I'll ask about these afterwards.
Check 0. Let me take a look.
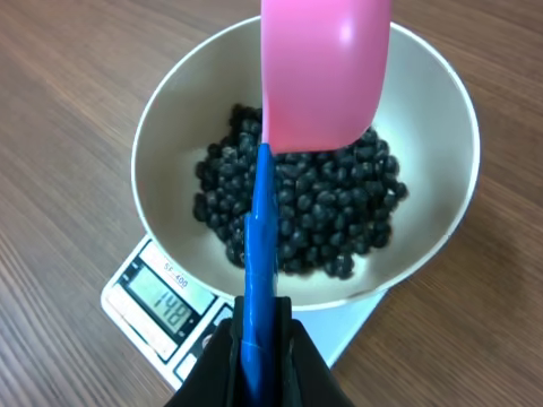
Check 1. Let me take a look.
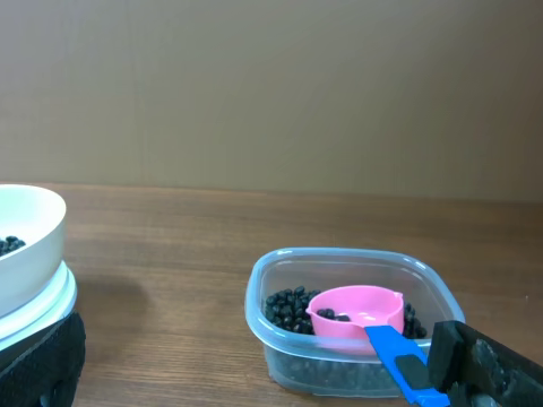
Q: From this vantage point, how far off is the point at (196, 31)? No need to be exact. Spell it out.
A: Five hundred thirty-two millimetres
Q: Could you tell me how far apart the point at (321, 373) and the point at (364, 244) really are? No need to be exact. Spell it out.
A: Two hundred fifty-seven millimetres
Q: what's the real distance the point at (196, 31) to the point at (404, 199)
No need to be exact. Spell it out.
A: Four hundred twenty-nine millimetres
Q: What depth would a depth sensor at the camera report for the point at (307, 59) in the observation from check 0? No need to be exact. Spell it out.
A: One hundred eight millimetres
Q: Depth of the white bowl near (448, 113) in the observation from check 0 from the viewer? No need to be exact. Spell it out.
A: One hundred eighty-one millimetres
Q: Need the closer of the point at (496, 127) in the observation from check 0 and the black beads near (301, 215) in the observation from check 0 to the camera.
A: The black beads near (301, 215) in the observation from check 0
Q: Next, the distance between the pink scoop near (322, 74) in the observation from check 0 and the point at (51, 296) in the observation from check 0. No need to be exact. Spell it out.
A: Two hundred seventy-eight millimetres
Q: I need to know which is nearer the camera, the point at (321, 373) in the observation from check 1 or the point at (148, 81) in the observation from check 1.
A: The point at (321, 373) in the observation from check 1
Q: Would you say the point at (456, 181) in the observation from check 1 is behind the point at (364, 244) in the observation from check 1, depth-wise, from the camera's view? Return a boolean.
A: True
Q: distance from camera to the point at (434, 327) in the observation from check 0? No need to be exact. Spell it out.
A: Two hundred thirty millimetres
